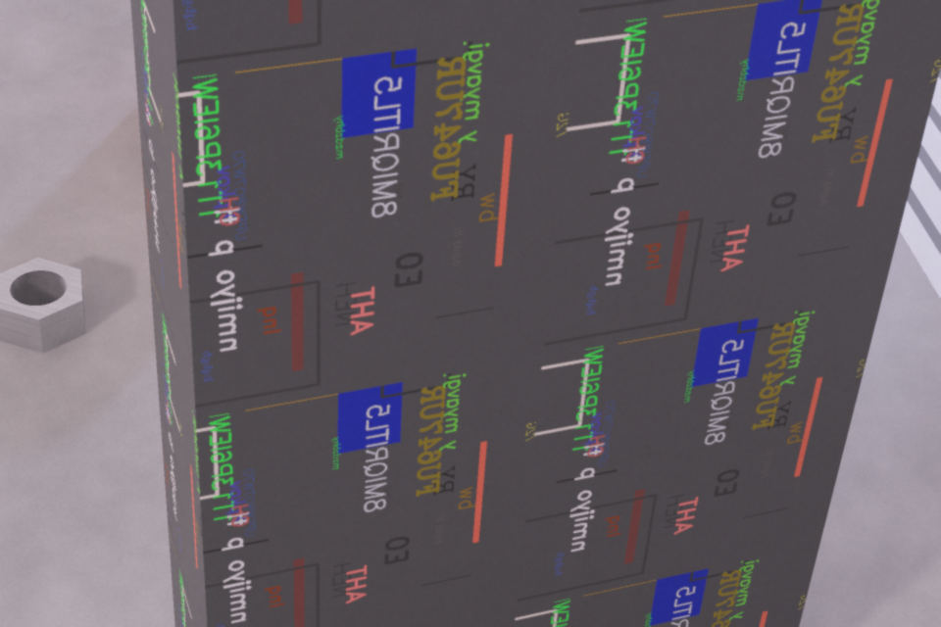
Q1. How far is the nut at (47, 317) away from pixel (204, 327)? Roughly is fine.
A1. The estimated distance from pixel (204, 327) to the nut at (47, 317) is 0.28 metres.

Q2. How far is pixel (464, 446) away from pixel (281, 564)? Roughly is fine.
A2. The estimated distance from pixel (281, 564) to pixel (464, 446) is 0.06 metres.

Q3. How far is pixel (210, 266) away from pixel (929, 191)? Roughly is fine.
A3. The estimated distance from pixel (929, 191) to pixel (210, 266) is 1.81 metres.

